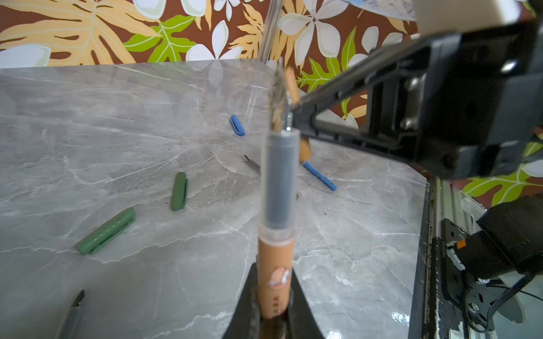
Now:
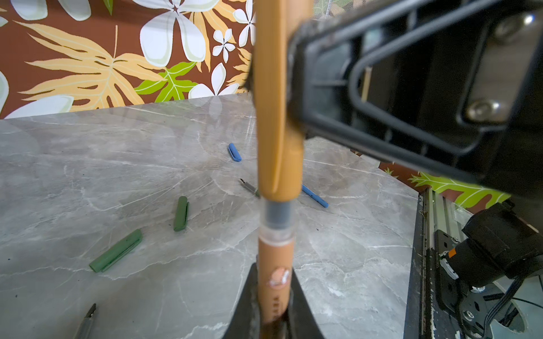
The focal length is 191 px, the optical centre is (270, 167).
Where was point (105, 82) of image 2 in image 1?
[88, 32]
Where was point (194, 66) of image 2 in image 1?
[193, 22]
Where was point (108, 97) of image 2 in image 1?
[92, 51]
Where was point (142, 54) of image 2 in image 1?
[131, 1]
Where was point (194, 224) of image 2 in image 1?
[194, 203]
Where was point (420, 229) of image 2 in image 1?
[427, 217]
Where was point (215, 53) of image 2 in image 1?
[216, 8]
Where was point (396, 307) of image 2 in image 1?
[403, 297]
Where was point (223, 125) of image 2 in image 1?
[224, 94]
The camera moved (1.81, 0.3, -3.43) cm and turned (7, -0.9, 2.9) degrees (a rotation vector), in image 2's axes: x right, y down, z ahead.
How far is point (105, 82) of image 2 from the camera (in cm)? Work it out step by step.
Same point in image 1: (88, 32)
Lens distortion: small, but non-square pixels can throw off triangulation
Depth by eye ≈ 44.0 cm
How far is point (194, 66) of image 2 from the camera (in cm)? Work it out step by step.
Same point in image 1: (193, 22)
Lens distortion: small, but non-square pixels can throw off triangulation
Depth by eye ≈ 58.7 cm
